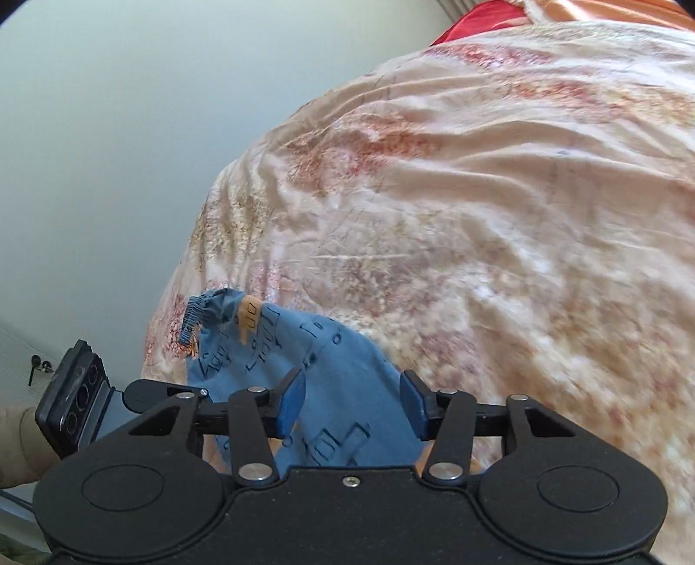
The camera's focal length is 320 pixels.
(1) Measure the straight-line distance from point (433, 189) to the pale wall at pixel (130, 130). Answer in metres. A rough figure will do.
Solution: 1.37
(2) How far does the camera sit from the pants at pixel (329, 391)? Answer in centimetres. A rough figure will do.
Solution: 24
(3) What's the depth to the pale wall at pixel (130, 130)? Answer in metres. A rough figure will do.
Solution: 0.99
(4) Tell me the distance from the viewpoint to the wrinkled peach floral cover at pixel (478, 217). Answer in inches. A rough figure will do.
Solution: 10
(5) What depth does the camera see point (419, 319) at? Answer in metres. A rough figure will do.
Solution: 0.24
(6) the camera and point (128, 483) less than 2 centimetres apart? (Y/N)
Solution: N
